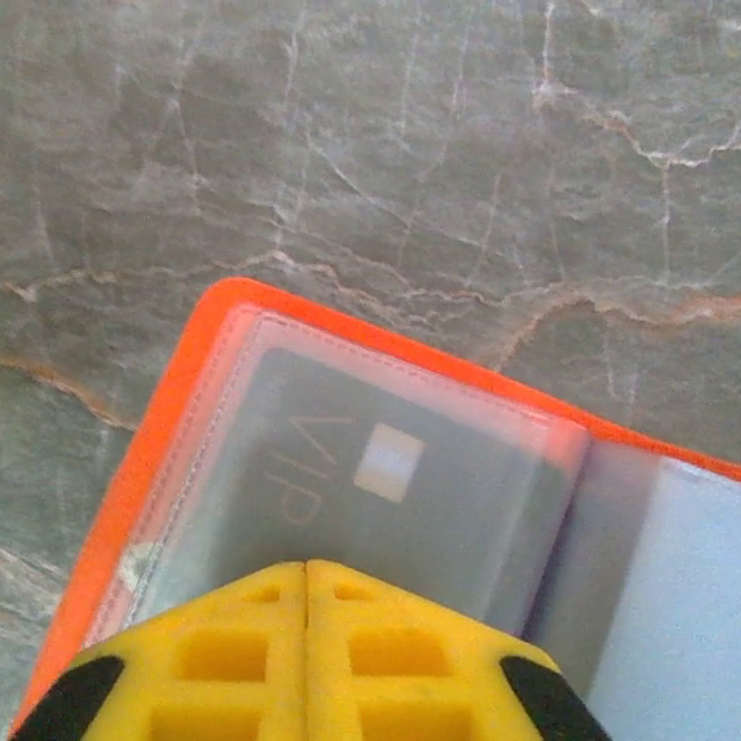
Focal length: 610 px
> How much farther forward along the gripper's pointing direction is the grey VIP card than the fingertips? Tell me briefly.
15 mm along the approach axis.
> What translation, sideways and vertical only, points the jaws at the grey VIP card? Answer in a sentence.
Move the gripper 12 mm to the right and 11 mm up.
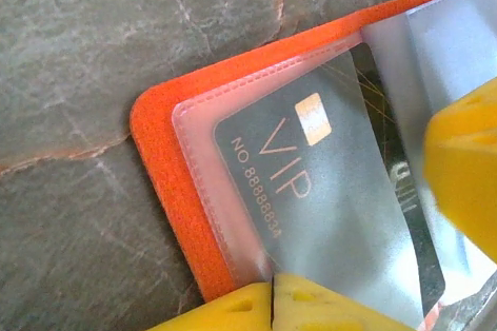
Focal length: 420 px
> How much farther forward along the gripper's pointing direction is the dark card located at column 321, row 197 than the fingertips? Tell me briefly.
16 mm along the approach axis.
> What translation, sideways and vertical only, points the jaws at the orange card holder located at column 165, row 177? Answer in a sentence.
Move the gripper 22 mm to the left and 32 mm up.
